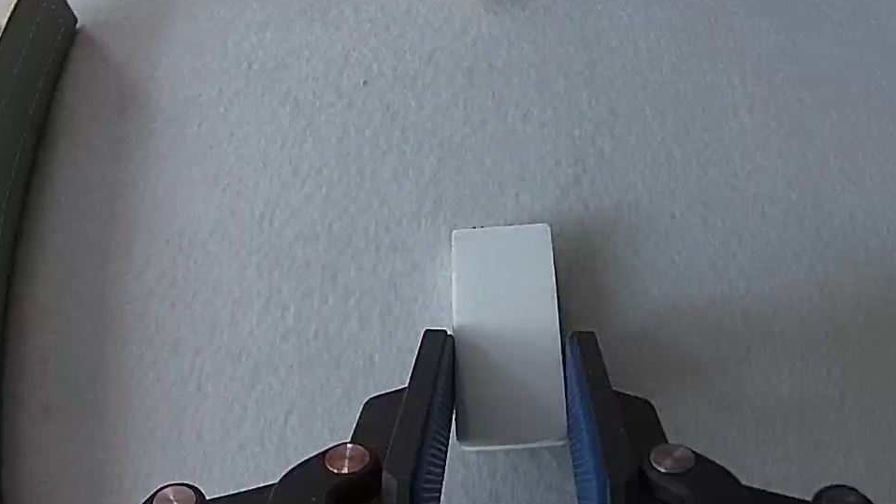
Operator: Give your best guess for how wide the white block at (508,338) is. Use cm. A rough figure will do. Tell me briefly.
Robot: From the image, the width of the white block at (508,338) is estimated at 2 cm.
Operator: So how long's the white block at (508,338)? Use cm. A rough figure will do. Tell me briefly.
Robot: At its longest, the white block at (508,338) measures roughly 5 cm.
